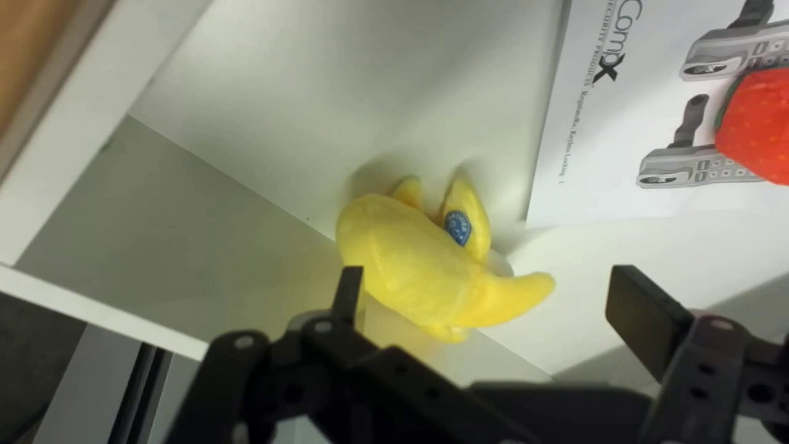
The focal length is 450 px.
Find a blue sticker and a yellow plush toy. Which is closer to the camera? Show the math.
Blue sticker: at (457, 227), depth ~ 23.0 cm
Yellow plush toy: at (407, 259), depth ~ 20.8 cm
Depths: 20.8 < 23.0
Closer: yellow plush toy
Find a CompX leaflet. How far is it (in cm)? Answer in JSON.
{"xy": [564, 166], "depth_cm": 24.1}
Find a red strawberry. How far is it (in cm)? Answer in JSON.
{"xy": [759, 127], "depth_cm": 19.8}
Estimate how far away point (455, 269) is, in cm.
21.6
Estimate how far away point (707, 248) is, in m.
0.295
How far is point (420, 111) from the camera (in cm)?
21.6
